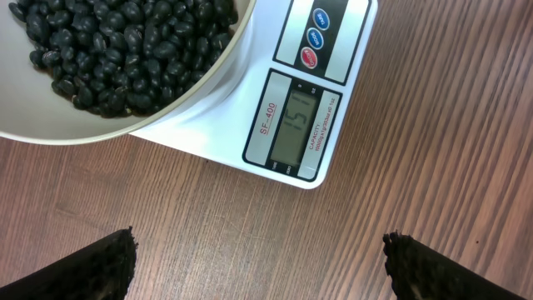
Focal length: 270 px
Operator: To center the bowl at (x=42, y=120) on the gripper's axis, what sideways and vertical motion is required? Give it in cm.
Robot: It's 11.3 cm to the left and 2.7 cm up.
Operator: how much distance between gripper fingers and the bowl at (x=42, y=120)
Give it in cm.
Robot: The gap is 12.9 cm.
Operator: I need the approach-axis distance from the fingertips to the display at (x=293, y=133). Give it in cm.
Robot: 10.6 cm in the pointing direction.
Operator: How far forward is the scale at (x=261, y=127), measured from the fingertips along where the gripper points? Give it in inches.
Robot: I'd say 4.1 in.
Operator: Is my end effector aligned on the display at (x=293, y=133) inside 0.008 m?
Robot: No
